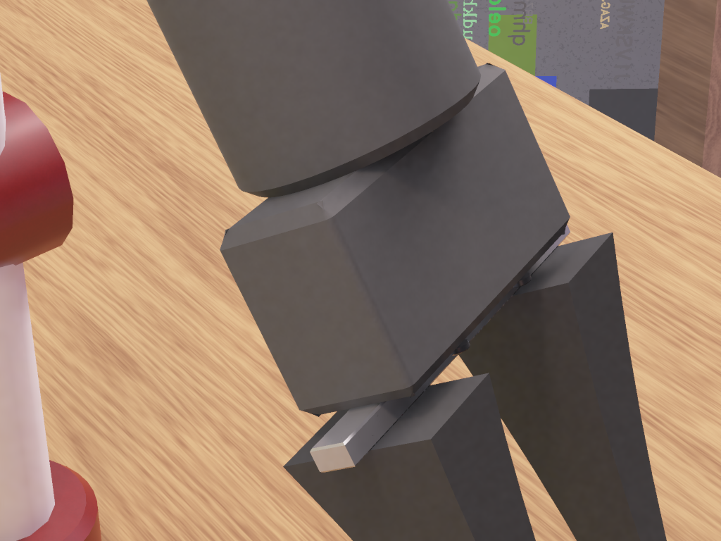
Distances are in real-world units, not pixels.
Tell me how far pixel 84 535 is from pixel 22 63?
51.2 centimetres

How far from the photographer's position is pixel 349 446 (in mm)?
381

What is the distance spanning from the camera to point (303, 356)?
39.4 cm

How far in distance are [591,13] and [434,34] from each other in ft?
7.603

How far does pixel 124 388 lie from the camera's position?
2.730 ft

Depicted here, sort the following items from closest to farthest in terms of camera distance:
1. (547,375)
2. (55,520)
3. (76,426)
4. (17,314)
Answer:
1. (547,375)
2. (17,314)
3. (55,520)
4. (76,426)

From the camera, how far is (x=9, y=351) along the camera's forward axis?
64.8cm

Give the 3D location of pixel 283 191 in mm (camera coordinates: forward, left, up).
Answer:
(397, 17, 17)

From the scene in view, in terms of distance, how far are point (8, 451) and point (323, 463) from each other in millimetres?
306

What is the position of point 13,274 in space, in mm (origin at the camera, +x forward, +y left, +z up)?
(638, 122, -1)

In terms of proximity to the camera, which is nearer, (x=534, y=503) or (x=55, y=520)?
(x=55, y=520)

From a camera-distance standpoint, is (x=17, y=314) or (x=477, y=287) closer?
(x=477, y=287)

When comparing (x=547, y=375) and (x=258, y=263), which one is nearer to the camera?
(x=258, y=263)

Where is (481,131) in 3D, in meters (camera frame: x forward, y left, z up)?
(0.425, -0.028, 0.032)

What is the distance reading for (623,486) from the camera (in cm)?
45.3

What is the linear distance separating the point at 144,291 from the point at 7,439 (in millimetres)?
246

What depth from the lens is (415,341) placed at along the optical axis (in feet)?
1.273

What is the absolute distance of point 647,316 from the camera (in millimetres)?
876

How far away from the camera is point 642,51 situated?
269.5 cm

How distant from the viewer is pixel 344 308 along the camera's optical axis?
15.07 inches

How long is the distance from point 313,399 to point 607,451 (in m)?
0.090

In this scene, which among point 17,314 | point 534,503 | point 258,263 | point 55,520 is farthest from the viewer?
point 534,503

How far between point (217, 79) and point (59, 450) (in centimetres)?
43.1
